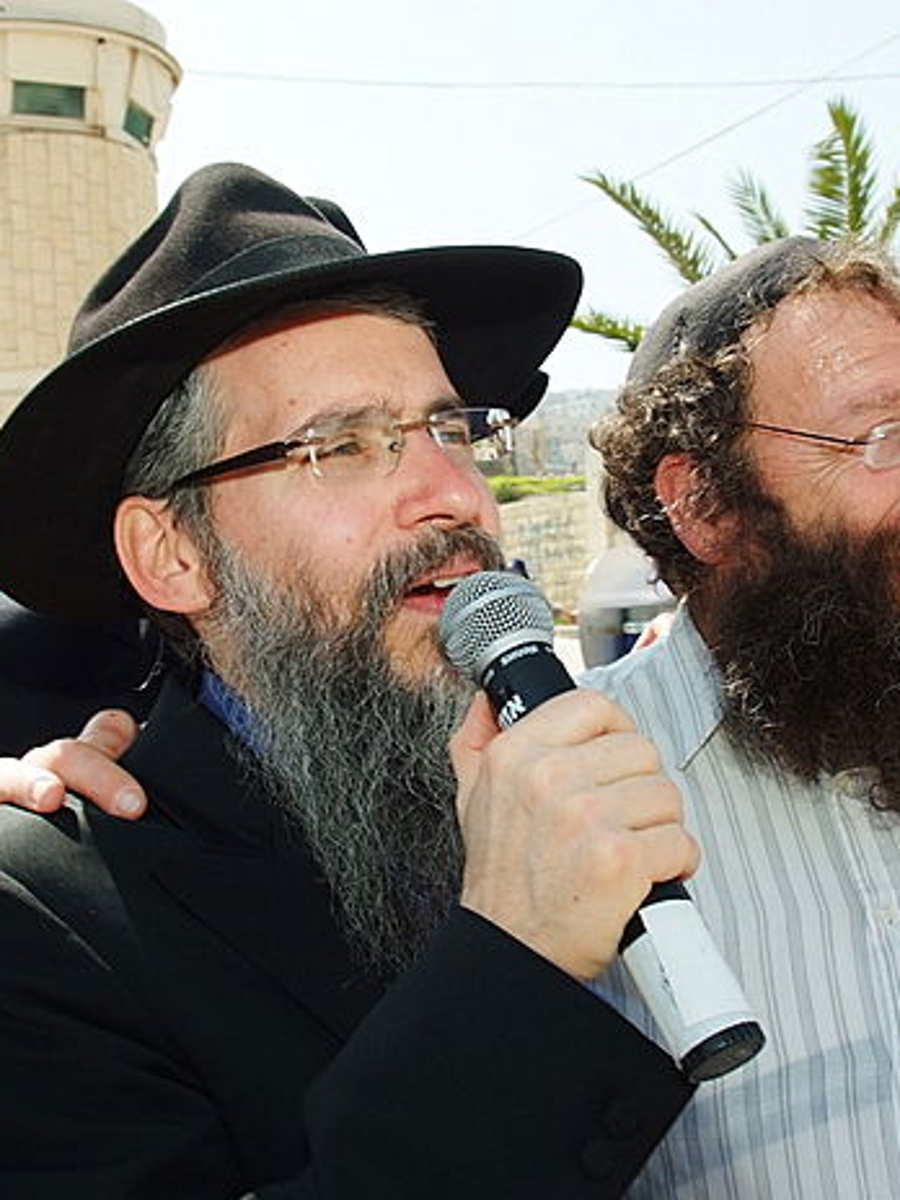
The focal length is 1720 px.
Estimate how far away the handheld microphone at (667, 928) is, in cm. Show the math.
Edge pixels: (468, 578), (723, 1076)
Physical span parallel to the image plane ≈ 23.4 cm
Span in pixels = √((723 - 468)² + (1076 - 578)²) = 559 px
Depth = focal length · physical span / span in pixels = 1720 · 23.4 / 559 = 72.0 cm
